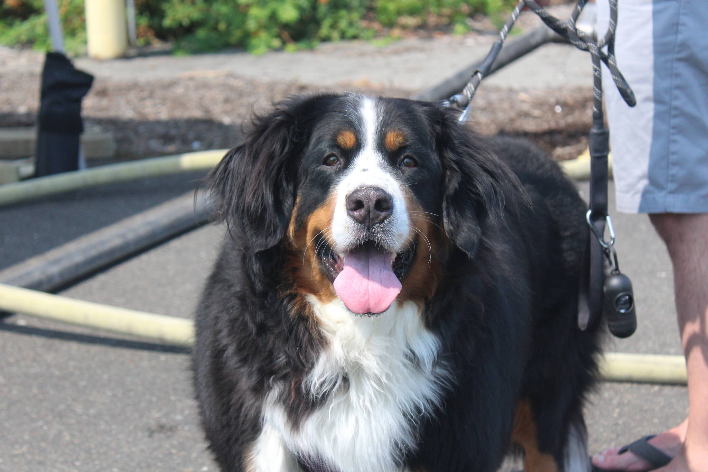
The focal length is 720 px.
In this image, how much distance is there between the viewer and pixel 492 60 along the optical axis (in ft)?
9.14

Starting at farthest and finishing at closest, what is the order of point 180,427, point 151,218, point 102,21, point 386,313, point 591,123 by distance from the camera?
1. point 102,21
2. point 591,123
3. point 151,218
4. point 180,427
5. point 386,313

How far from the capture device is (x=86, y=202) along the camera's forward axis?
5.76 meters

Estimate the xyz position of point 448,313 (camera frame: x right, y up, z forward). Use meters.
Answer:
(0.29, -0.24, 2.20)

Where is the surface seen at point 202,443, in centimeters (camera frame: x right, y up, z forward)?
(-63, -87, 299)

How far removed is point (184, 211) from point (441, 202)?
3.45 m

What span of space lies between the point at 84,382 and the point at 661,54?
9.31ft

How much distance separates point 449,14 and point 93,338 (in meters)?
9.18

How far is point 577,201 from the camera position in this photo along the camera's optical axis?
291cm

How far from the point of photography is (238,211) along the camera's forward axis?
7.14ft

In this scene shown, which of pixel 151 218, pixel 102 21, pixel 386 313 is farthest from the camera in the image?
pixel 102 21

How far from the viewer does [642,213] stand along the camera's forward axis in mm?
2449

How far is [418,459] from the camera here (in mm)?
2119

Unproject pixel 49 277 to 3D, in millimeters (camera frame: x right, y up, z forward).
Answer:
(-1800, -247, 4238)

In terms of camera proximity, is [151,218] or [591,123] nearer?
[151,218]

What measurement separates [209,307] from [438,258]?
0.76m

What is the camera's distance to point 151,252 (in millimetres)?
4977

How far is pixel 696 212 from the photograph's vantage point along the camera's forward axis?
2359mm

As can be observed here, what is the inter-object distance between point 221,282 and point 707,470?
172cm

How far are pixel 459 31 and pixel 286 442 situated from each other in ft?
32.0

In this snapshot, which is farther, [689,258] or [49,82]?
[49,82]

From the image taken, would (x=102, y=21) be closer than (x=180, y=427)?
No

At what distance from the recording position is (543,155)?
117 inches
